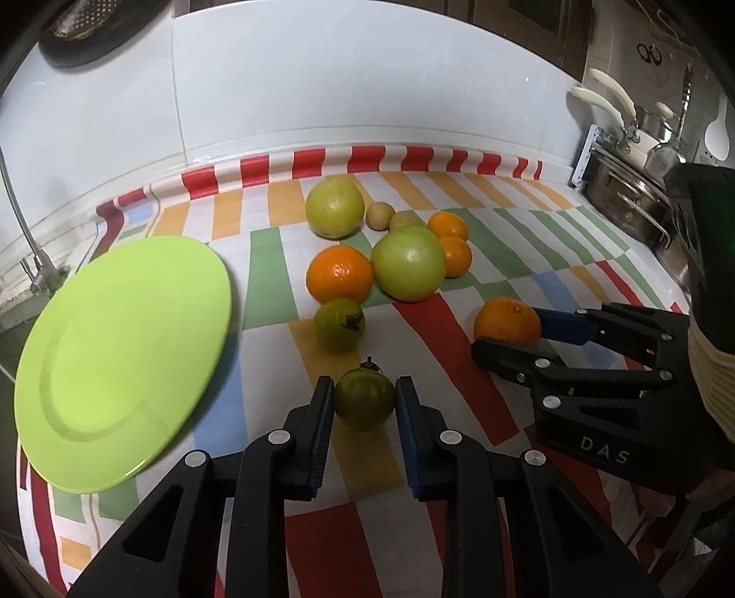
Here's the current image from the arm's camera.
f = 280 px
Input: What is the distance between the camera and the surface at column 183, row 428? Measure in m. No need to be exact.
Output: about 0.12 metres
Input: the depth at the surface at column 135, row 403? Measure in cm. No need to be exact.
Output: about 12 centimetres
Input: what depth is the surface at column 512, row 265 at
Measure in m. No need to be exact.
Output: about 0.23 metres
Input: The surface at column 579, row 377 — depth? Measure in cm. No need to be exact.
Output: about 9 centimetres
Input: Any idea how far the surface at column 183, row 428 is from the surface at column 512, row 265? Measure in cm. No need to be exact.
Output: about 28 centimetres
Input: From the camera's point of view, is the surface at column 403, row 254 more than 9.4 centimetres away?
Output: yep
